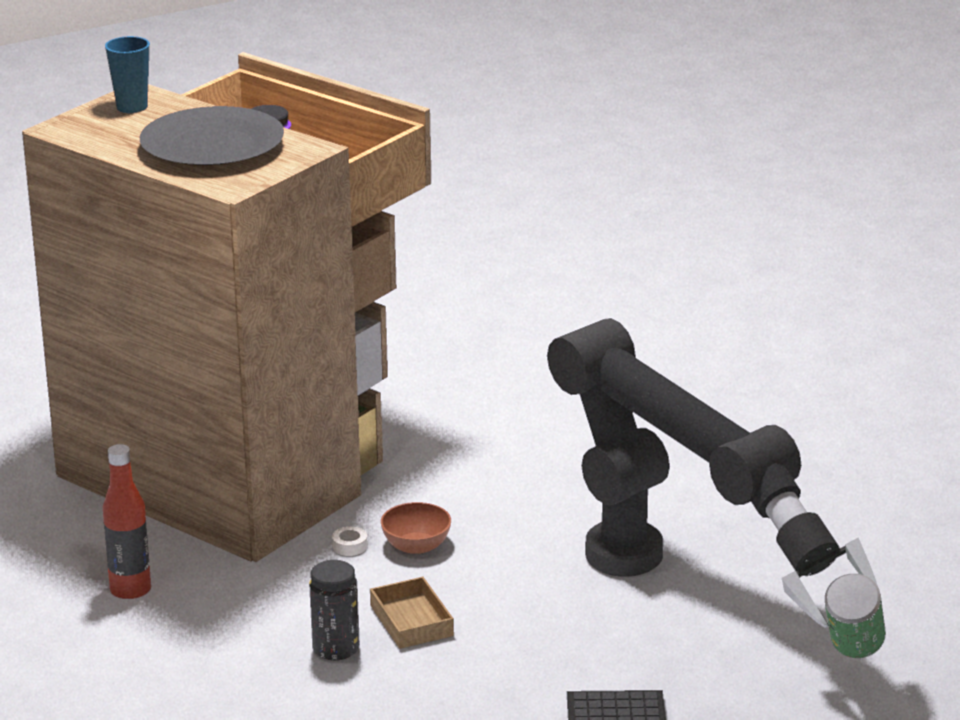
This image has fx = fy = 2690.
In this photo, of the surface at x=843, y=291 and the plate seen at x=211, y=135, the more distant one is the surface at x=843, y=291.
The cup seen at x=129, y=72 appears at a camera distance of 3.92 metres.
The estimated depth of the tray seen at x=411, y=612 from the camera is 3.82 metres.
